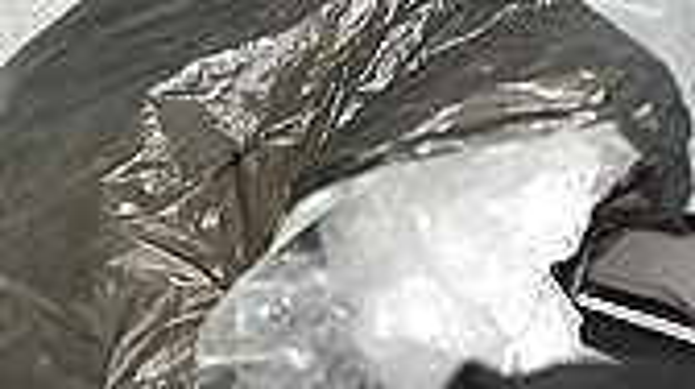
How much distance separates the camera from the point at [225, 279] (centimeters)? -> approx. 13 cm
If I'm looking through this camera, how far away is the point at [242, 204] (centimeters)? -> approx. 14 cm
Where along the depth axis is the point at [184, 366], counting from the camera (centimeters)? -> approx. 12 cm
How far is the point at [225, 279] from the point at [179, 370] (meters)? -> approx. 0.03 m
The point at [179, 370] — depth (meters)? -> approx. 0.12 m
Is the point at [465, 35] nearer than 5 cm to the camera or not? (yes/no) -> no
